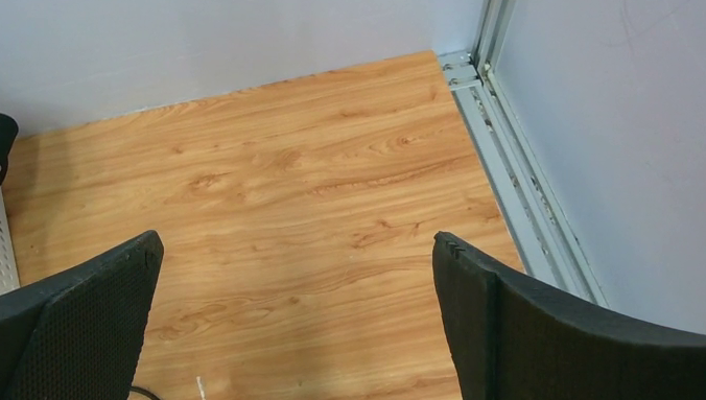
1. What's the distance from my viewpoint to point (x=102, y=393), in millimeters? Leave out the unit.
105
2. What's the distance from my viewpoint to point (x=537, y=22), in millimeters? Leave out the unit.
551
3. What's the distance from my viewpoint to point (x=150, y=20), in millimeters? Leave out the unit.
526
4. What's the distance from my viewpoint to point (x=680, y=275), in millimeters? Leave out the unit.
427
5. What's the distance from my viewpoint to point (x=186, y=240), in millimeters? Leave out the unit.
554
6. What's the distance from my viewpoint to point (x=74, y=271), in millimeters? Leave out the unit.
101
